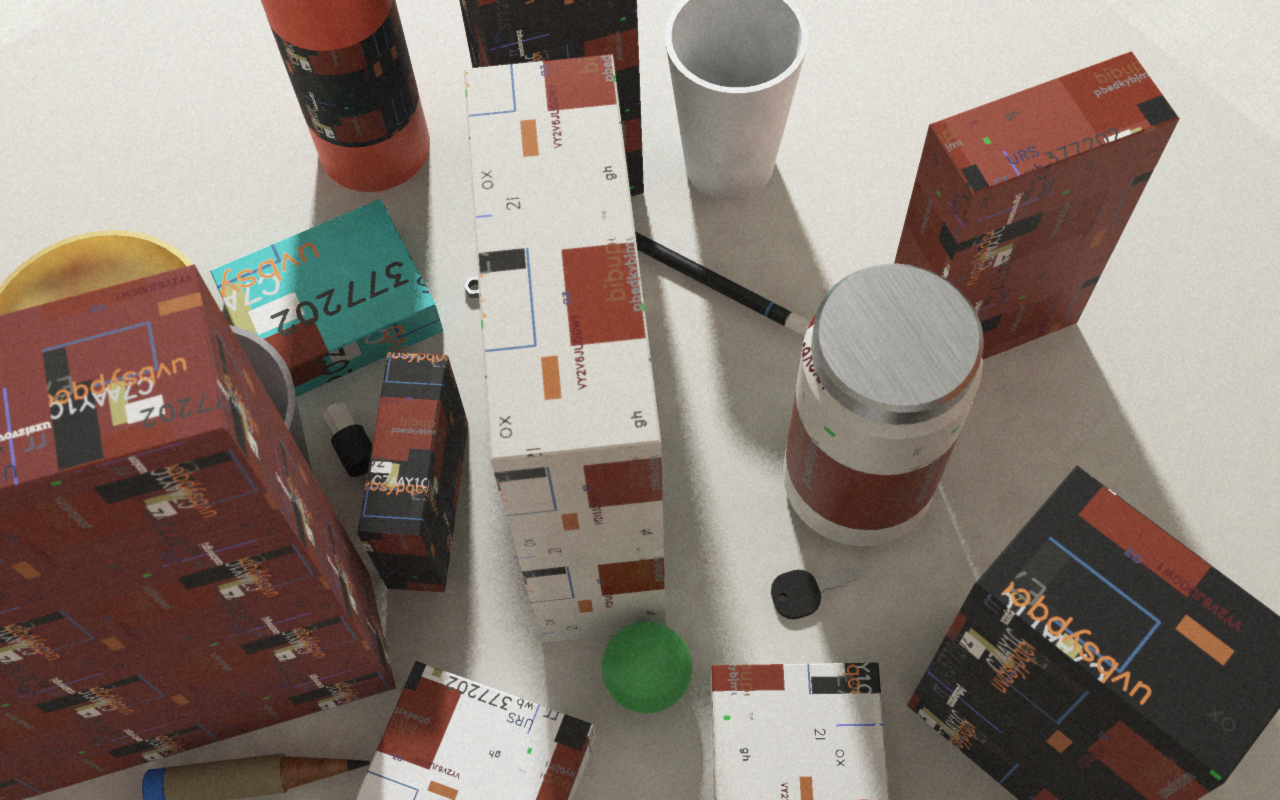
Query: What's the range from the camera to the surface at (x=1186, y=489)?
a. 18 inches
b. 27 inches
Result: b.
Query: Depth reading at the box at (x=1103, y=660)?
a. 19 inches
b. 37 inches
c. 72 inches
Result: a.
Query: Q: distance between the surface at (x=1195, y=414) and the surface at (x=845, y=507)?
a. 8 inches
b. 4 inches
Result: a.
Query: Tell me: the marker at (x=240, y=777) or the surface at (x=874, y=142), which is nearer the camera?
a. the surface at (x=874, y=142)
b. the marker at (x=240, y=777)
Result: b.
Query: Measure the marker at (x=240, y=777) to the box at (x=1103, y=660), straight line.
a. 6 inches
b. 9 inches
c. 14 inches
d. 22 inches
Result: c.
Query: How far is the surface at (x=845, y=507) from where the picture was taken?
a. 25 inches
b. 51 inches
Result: a.
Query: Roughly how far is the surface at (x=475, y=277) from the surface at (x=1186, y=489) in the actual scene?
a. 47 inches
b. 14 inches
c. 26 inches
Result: b.
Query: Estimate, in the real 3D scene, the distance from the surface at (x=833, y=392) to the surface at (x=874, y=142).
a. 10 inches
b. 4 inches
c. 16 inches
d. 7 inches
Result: a.
